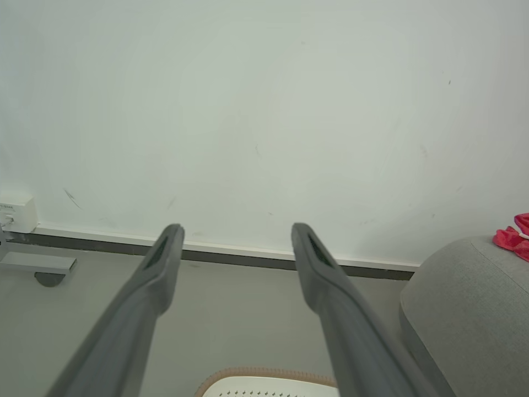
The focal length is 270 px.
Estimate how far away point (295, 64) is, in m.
0.56
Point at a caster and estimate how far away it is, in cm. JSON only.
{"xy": [50, 280], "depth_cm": 65.4}
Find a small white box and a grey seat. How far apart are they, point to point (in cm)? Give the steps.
Small white box: at (16, 208), depth ~ 66.8 cm
Grey seat: at (491, 312), depth ~ 44.0 cm
Gap in the image plane ~ 101.4 cm
Depth gap = 66.8 - 44.0 = 22.8 cm
Distance = sqrt(gap in the image plane**2 + depth gap**2) = sqrt(101.4**2 + 22.8**2) = 103.9 cm
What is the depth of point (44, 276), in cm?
64.7
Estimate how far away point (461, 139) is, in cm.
65.3
